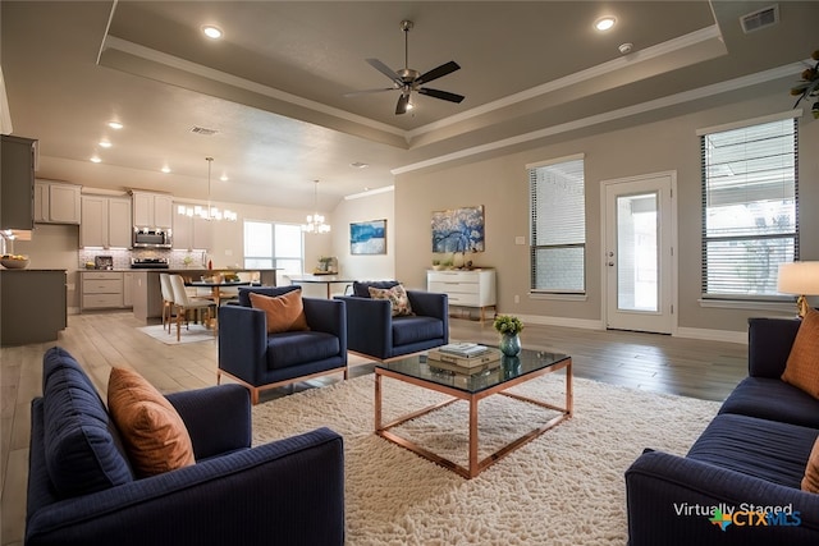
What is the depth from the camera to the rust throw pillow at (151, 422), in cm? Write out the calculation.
Opposite edges: (121, 366), (168, 472)
Real span across the view ≈ 27.3 cm
Span in pixels = √((168 - 121)² + (472 - 366)²) = 116 px
Focal length ≈ 410 px
Depth = focal length × real span / span in pixels = 410 × 27.3 / 116 = 96.5 cm
